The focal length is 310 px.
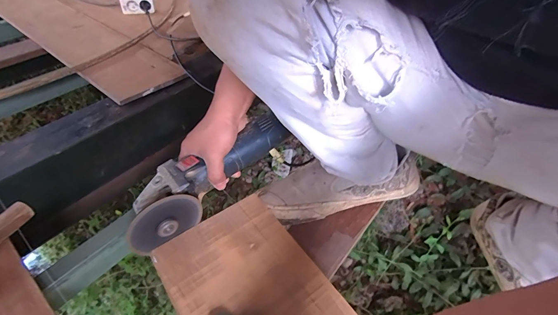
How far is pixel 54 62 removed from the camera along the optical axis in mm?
854

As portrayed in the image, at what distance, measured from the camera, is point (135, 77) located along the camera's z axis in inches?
28.80

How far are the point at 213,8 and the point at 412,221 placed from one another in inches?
59.19

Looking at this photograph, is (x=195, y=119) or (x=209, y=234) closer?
(x=209, y=234)

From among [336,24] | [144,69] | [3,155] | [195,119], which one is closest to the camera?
[336,24]

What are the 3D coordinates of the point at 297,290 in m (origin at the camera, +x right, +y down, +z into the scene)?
(0.022, 0.166, 0.400)

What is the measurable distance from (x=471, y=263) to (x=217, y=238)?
130.7cm

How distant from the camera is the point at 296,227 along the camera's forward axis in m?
0.493

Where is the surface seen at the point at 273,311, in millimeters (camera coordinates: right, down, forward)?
(-7, 183, 382)

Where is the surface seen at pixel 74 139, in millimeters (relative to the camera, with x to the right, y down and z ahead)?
(-408, -35, 593)

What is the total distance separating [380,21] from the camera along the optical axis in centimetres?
25.1

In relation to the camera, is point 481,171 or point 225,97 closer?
point 481,171

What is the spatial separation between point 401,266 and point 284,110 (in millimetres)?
1143

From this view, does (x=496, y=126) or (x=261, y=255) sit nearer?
(x=496, y=126)

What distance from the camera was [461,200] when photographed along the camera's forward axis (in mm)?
1534

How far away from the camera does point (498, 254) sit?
0.424 meters

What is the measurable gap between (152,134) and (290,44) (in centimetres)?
64.1

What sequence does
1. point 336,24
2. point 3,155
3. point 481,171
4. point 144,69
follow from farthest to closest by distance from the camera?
point 144,69, point 3,155, point 481,171, point 336,24

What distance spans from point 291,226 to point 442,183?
137.2cm

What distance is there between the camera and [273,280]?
40.7 centimetres

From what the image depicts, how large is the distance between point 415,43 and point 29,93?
830 mm

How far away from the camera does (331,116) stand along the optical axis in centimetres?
31.6

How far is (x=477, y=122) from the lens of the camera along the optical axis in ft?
0.988
